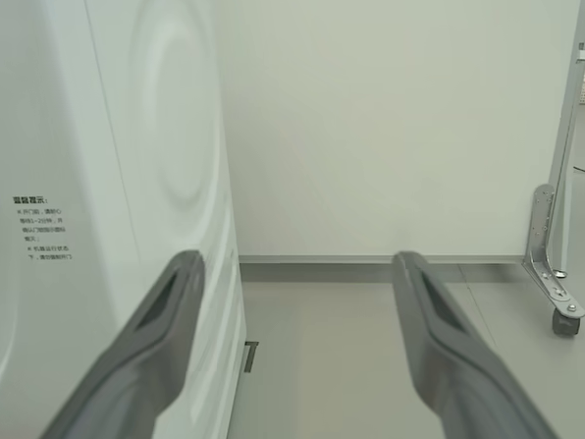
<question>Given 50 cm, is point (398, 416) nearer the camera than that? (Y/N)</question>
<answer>N</answer>
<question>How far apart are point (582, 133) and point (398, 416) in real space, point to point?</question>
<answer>~199 cm</answer>
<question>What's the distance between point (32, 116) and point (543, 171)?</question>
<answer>~90 cm</answer>
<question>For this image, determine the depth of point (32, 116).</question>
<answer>~28 cm</answer>
